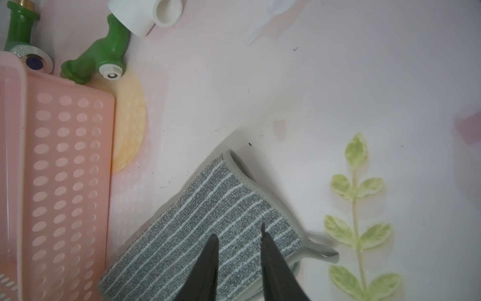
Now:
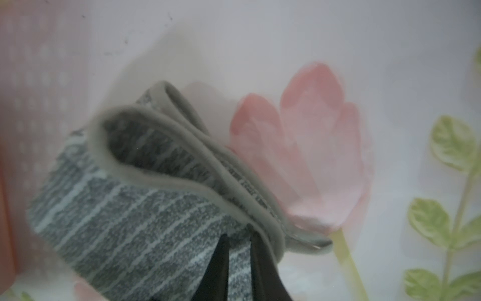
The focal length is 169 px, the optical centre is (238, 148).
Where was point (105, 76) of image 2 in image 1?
[158, 196]
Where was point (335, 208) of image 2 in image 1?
hidden
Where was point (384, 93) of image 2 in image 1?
[294, 202]
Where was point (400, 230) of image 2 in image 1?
[331, 288]
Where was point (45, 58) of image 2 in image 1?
[133, 188]
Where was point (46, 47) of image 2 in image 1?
[134, 184]
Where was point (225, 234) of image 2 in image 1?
moved
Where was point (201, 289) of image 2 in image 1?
on the gripper
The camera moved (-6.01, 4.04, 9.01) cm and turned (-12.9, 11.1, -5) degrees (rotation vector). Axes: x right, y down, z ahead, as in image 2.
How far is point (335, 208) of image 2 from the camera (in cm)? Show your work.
Same point in image 1: hidden, so can't triangulate
Depth ≈ 10.9 cm
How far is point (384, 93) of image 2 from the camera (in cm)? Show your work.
Same point in image 1: (294, 202)
Lens distortion: small
With the camera's turn undone = (294, 202) rotated by (12.9, -11.1, 5) degrees = (255, 164)
Shift in x = 255 - 384 = -129 px
Pixels from centre = 255 - 238 = 17 px
Depth = (focal length × move right - pixels from centre × move ahead) / shift = (169 × (-6.01) - 17 × 9.01) / (-129) = (-1015.69 - 153.17) / (-129) = -1168.86 / (-129) = 9.1 cm
